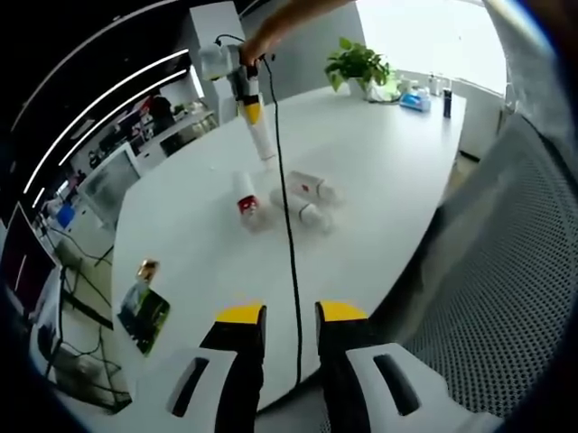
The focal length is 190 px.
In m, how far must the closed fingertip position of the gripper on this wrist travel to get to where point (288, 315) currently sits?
0.108

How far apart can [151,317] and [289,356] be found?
243mm

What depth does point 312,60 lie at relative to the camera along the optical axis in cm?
210.5

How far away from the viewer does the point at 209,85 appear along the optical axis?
7.084 feet

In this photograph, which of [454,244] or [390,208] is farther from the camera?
[390,208]

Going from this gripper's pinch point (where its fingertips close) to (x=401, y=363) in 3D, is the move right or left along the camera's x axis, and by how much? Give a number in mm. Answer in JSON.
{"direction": "right", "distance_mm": 41}

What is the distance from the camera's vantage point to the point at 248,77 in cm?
28.1

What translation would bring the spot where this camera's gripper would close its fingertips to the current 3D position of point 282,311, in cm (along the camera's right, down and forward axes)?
(-1.0, 6.6, 8.9)

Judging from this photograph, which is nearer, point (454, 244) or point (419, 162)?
point (454, 244)

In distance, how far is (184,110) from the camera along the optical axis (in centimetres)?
386.5

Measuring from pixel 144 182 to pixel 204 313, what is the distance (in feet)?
2.769

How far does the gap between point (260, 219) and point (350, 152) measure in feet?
0.925

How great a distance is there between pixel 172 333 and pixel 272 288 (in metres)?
0.176

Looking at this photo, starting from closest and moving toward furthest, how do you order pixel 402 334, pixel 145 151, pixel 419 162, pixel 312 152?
pixel 402 334 < pixel 419 162 < pixel 312 152 < pixel 145 151

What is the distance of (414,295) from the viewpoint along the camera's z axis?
0.184 meters

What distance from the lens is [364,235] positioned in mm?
265

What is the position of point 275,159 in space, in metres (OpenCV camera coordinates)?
(-0.042, -0.137, 0.447)

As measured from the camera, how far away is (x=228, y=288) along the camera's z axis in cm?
25.1

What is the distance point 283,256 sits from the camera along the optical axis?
0.272m

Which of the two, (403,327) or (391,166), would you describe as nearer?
(403,327)

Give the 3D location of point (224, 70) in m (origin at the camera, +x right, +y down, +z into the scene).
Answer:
(-0.122, -0.260, 0.254)

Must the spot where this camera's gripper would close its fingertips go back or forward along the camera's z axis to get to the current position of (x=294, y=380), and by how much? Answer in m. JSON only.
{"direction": "forward", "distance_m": 0.025}

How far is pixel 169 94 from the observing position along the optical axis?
12.230 ft

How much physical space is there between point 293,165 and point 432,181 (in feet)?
1.040

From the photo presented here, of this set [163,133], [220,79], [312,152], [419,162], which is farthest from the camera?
[163,133]

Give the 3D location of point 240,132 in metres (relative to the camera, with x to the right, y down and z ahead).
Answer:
(-0.236, -0.383, 0.793)

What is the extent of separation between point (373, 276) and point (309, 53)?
3.053 m
